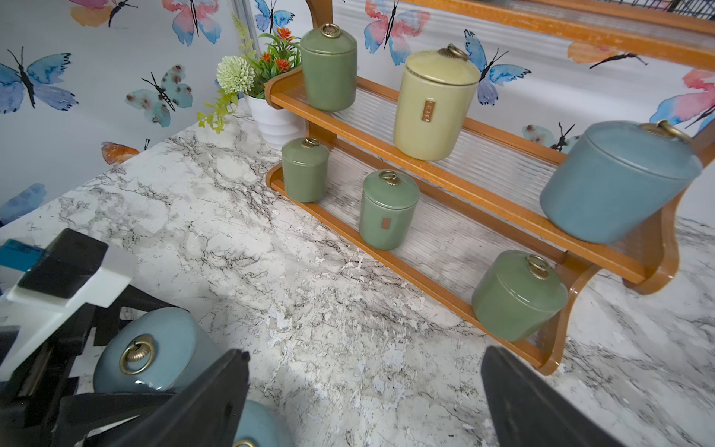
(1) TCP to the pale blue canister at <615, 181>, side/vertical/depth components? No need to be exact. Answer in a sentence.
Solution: Seen from the gripper's frame, the fingertips reach the pale blue canister at <615, 181> by moving 19 centimeters right, 3 centimeters up and 13 centimeters forward.
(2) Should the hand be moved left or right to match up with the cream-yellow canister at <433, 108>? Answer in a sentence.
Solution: In this image, the cream-yellow canister at <433, 108> sits on the gripper's right.
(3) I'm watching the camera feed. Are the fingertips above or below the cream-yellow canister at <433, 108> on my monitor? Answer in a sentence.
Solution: The fingertips appear below the cream-yellow canister at <433, 108> in the frame.
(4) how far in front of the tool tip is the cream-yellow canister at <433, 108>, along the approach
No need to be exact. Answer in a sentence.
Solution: The fingertips would come level with the cream-yellow canister at <433, 108> after a forward move of 21 centimeters.
